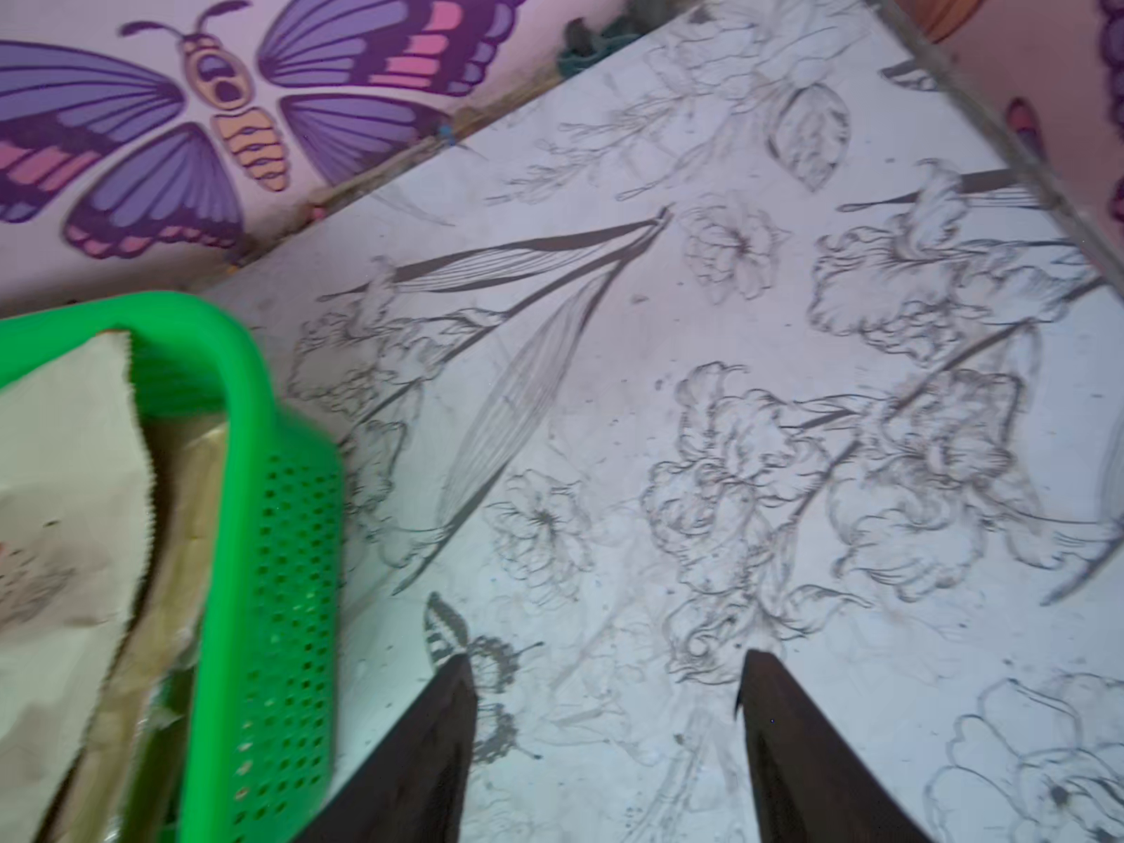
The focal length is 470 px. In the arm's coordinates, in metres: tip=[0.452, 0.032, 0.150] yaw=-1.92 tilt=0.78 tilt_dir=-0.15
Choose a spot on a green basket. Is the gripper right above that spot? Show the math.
Green basket: at (260, 745)
Going straight down, the gripper lands at: (670, 619)
Gap right in the image ≈ -0.150 m
Gap up in the image ≈ -0.039 m
Image right, in the arm's axes = (cos(yaw), sin(yaw)) = (cos(-1.92), sin(-1.92)) = (-0.342, -0.940)
Image up, in the arm's axes = (-sin(yaw), cos(yaw)) = (0.940, -0.342)
Move = gap right × image right + gap up × image up = -0.150 × (-0.342, -0.940) + (-0.039) × (0.940, -0.342) = (0.015, 0.154) m
Target = tip + move = (0.452, 0.032) + (0.015, 0.154) = (0.467, 0.186) m
Length of the move = √(0.015² + 0.154²) = 0.155 m
Lined up (within 0.02 m)? 0.155 ≥ 0.02, so no
